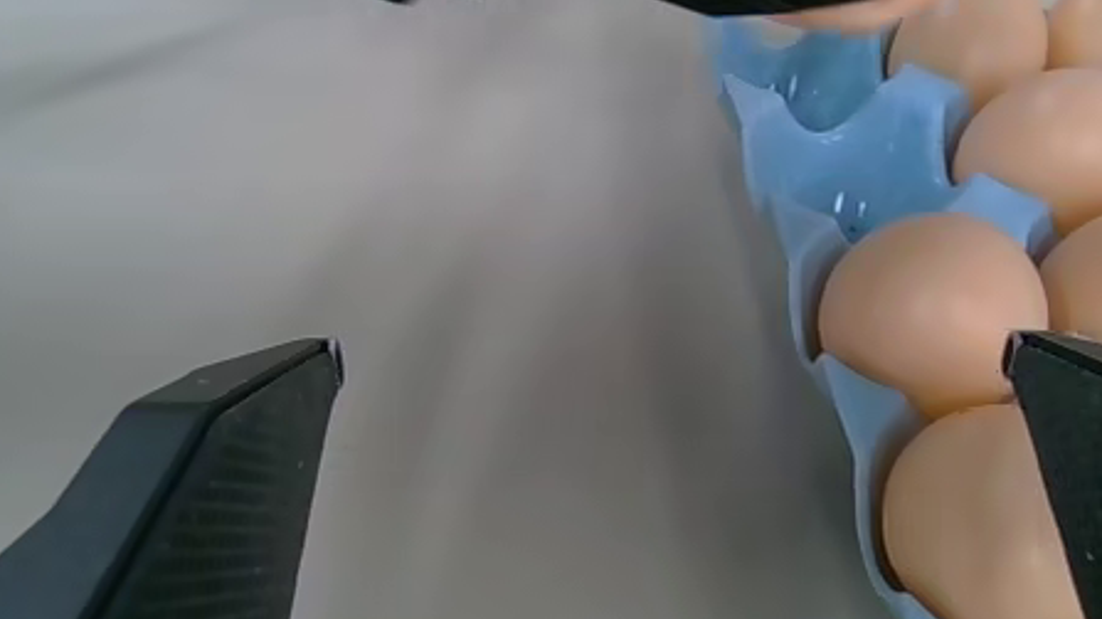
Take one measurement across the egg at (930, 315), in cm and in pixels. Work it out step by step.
Physical size ≈ 3.5 cm
Edges: (887, 385), (988, 224)
Size in the image = √((988 − 887)² + (385 − 224)²) = 190 px
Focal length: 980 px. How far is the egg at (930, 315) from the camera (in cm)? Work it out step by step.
Depth = focal length × physical size ÷ size in the image = 980 × 3.5 ÷ 190 = 18.1 cm
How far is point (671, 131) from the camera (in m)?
0.279
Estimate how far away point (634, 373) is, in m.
0.214
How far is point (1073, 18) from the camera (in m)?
0.258
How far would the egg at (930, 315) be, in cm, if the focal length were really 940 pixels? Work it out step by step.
Depth = focal length × physical size ÷ size in the image = 940 × 3.5 ÷ 190 = 17.3 cm
